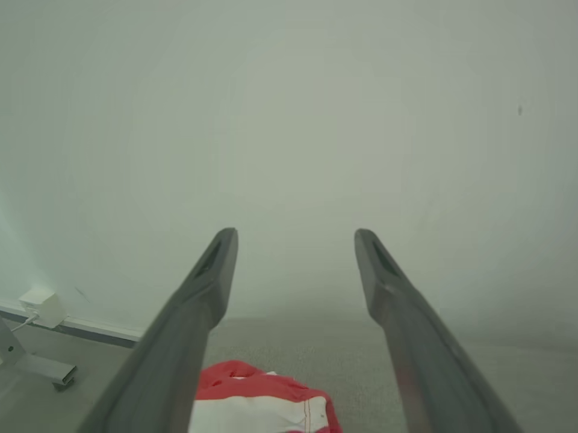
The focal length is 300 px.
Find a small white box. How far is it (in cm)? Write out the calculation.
Pixel: (40, 301)
Endpoints: (31, 289), (57, 325)
Size in pixels = √((57 − 31)² + (325 − 289)²) = 44 px
Real size ≈ 11.7 cm
Distance = focal length × real size ÷ size in pixels = 300 × 11.7 ÷ 44 = 79.8 cm
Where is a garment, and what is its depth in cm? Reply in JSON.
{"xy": [278, 406], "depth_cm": 21.1}
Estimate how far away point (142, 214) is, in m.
0.559
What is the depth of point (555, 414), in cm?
25.5
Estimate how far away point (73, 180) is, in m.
0.578
